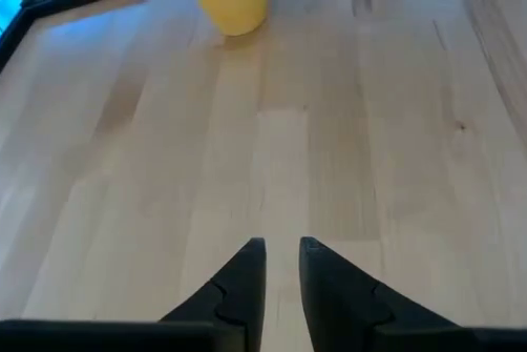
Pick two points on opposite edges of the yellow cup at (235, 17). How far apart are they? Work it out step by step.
Actual size ≈ 6.3 cm
Edge pixels: (209, 17), (265, 17)
Apparent size = 265 - 209 = 56 px
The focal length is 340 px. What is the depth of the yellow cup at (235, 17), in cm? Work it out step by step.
Depth = focal length × actual size / apparent size = 340 × 6.3 / 56 = 38.2 cm
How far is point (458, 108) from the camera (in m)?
0.26
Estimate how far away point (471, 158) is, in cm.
23.3
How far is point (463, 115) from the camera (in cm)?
25.3
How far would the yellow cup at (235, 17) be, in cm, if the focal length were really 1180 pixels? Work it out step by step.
Depth = focal length × actual size / apparent size = 1180 × 6.3 / 56 = 132.8 cm
